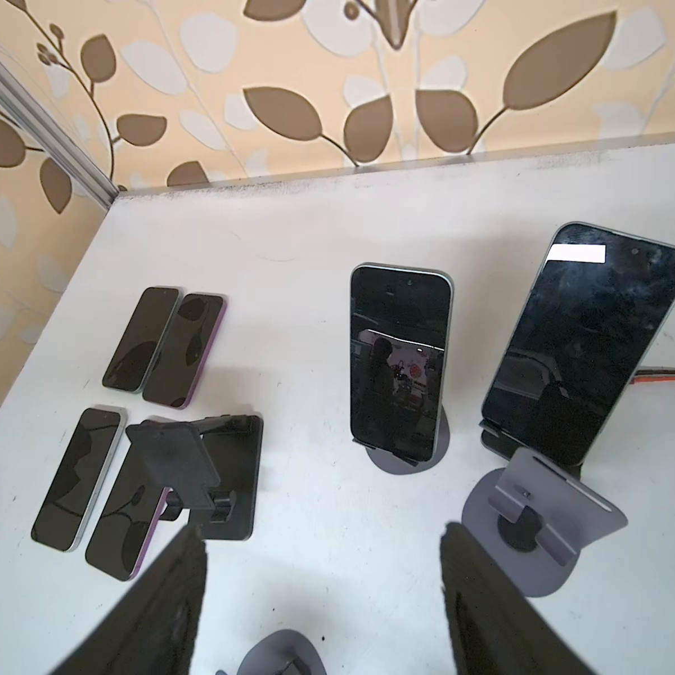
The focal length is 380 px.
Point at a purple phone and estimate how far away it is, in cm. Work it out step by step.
Location: (183, 350)
Edge pixels: (162, 404), (205, 295)
Size in pixels = √((205 - 162)² + (404 - 295)²) = 117 px
True size ≈ 14.7 cm
Depth = focal length · true size / size in pixels = 380 · 14.7 / 117 = 47.7 cm
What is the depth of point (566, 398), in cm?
25.6
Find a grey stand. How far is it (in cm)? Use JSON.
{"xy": [566, 509], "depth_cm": 22.1}
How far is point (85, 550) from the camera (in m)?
0.414
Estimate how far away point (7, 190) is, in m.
0.589
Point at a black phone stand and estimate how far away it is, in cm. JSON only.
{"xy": [202, 458], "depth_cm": 31.7}
